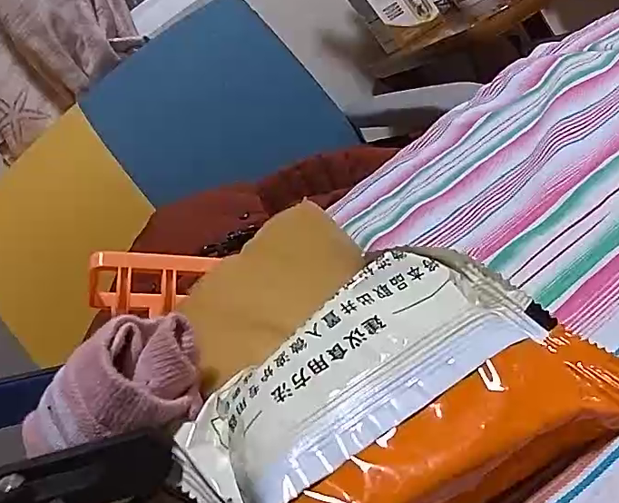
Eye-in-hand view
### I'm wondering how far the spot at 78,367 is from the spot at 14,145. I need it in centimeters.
117 cm.

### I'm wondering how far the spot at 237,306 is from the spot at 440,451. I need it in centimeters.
9 cm.

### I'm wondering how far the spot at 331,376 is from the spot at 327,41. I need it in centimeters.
130 cm.

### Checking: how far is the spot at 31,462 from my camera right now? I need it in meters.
0.13 m.

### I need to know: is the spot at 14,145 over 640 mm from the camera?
Yes.

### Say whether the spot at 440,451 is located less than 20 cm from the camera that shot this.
Yes.

